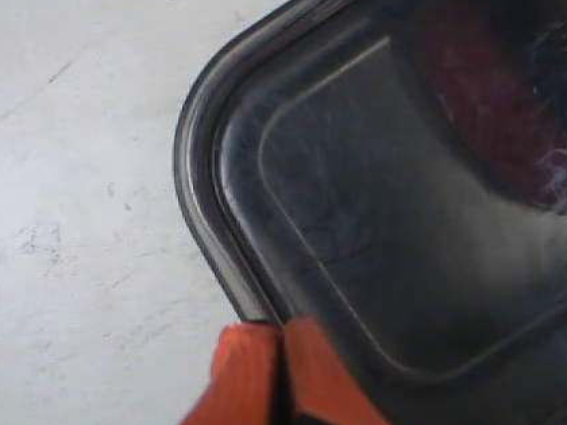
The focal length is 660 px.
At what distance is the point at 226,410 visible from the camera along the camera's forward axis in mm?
85

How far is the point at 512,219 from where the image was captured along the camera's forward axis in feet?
0.77

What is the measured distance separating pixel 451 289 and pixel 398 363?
0.03m

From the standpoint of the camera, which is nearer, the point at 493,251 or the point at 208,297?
the point at 493,251

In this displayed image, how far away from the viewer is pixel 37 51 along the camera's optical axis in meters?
0.25

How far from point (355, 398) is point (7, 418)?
22.1 cm

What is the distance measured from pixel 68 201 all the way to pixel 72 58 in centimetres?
5.5

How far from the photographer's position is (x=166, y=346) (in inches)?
10.25

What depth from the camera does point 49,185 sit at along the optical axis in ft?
0.84

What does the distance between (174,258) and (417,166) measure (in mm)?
98

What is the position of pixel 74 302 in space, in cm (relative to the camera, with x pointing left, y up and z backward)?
(8.2, -3.5, -26.0)

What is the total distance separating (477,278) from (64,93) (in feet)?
0.55

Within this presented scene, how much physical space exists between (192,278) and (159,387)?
45mm

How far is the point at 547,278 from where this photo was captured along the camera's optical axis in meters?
0.23

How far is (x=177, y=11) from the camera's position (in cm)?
24.8

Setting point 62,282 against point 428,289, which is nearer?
point 428,289

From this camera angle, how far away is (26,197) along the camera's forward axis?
0.845 feet

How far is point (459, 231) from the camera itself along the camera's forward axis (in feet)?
0.78

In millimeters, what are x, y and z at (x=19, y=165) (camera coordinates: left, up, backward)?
(102, 18, -256)

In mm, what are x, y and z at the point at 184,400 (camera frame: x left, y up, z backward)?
(39, -73, -262)
